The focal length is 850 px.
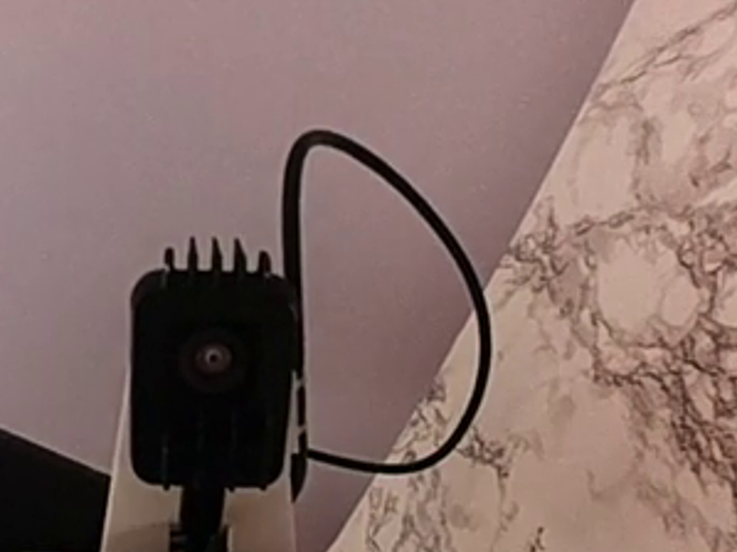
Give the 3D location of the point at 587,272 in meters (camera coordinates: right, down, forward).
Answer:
(0.133, -0.004, 0.507)

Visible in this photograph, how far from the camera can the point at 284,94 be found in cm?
67.0

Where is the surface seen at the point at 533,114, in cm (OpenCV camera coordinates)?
(14.2, -13.7, 70.9)

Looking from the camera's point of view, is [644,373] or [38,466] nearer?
[38,466]

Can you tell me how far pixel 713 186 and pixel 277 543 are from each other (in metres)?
0.314

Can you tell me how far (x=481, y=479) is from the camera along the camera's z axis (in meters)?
0.495

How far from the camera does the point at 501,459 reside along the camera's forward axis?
0.485m

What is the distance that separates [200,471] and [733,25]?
43.6 cm

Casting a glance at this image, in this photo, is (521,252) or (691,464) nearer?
(691,464)

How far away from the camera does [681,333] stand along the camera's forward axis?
1.269ft

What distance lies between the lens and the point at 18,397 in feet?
2.153

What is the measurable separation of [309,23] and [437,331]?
0.890ft

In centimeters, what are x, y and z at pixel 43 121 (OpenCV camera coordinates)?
(-25.3, -12.7, 63.4)

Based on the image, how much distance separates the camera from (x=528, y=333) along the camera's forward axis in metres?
0.537

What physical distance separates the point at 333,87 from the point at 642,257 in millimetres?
315

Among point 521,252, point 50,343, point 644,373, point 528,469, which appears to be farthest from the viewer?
point 50,343

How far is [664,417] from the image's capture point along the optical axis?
0.367 metres

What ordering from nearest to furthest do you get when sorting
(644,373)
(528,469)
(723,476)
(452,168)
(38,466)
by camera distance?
(38,466) < (723,476) < (644,373) < (528,469) < (452,168)

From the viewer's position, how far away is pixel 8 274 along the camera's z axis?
0.643 m

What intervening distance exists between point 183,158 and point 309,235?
0.117 metres

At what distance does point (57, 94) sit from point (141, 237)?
13.4cm

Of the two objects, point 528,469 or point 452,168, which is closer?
point 528,469

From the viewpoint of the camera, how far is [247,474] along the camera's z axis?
184 millimetres
